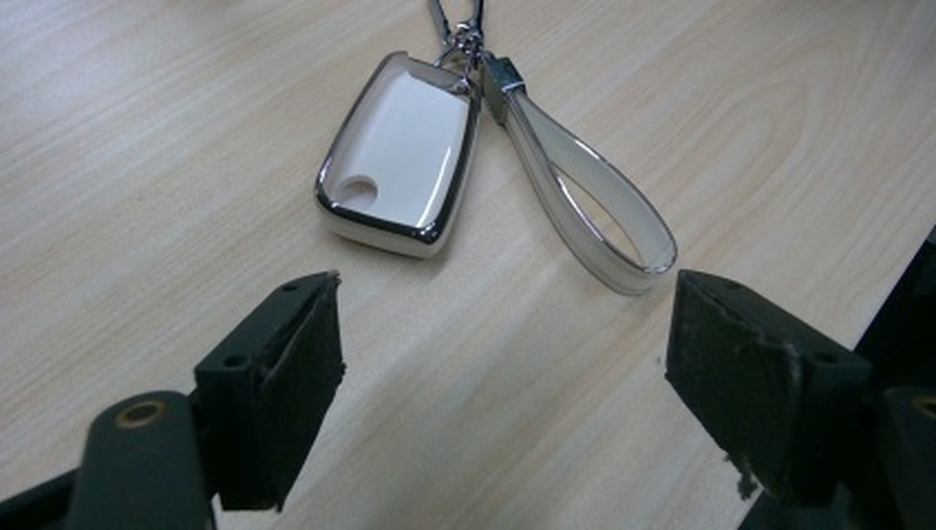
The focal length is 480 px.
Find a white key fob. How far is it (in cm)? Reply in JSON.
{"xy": [394, 168], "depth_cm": 14.6}
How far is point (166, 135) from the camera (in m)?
0.16
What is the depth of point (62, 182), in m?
0.15
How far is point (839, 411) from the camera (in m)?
0.06
